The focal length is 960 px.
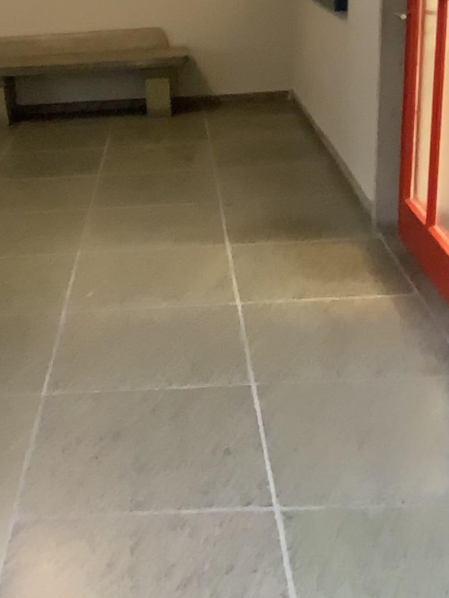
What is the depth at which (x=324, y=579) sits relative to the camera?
227 cm

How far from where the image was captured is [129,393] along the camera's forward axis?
10.3ft

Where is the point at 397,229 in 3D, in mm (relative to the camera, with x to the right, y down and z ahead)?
(713, -290, 4039)

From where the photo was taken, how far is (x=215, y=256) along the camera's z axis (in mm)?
4239

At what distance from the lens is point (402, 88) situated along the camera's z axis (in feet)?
12.6

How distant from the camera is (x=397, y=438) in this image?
2.83m

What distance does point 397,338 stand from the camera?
135 inches

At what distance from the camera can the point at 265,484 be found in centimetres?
263

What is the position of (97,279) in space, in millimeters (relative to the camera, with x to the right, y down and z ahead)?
(-538, -83, 4040)

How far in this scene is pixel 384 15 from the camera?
4.04 metres

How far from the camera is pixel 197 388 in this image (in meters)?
3.14

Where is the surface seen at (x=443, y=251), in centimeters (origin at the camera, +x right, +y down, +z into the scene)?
(77, -17, 349)
